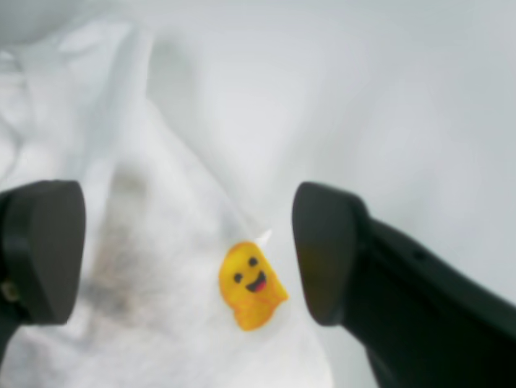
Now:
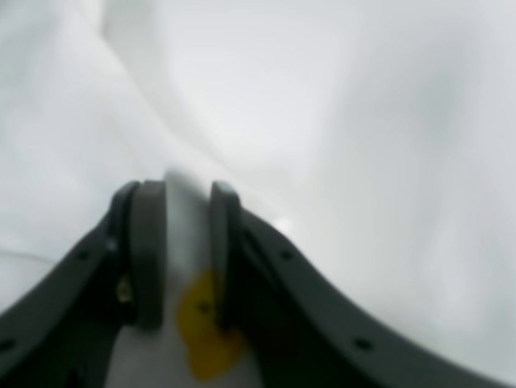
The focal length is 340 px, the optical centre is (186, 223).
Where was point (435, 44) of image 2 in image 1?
[354, 150]
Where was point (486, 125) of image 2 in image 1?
[371, 202]
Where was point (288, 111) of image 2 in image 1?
[267, 170]
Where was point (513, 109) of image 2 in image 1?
[386, 196]
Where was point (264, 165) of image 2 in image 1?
[248, 201]
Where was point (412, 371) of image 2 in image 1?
on the gripper
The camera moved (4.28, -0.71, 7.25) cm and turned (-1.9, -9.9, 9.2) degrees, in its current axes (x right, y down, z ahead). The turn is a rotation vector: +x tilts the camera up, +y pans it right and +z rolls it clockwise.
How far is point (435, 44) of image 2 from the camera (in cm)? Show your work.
Match in image 1: (354, 150)
Lens distortion: small
With the camera's turn undone = (354, 150) rotated by (1.9, 9.9, -9.2) degrees = (419, 95)
Parallax in y = 95 - 44 = 51 px
Pixels from centre = 95 - 223 = -128 px
Depth = (focal length * move down - pixels from centre * move ahead) / parallax = (340 * (-0.71) - (-128) * 7.25) / 51 = (-241.4 - (-928)) / 51 = 686.6 / 51 = 13.5 cm
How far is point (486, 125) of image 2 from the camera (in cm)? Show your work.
Match in image 1: (371, 202)
Lens distortion: small
With the camera's turn undone = (371, 202) rotated by (1.9, 9.9, -9.2) degrees = (449, 149)
Parallax in x = 449 - 486 = -37 px
Pixels from centre = 449 - 186 = 263 px
Depth = (focal length * move right - pixels from centre * move ahead) / parallax = (340 * 4.28 - 263 * 7.25) / (-37) = (1455.2 - 1906.75) / (-37) = -451.55 / (-37) = 12.2 cm
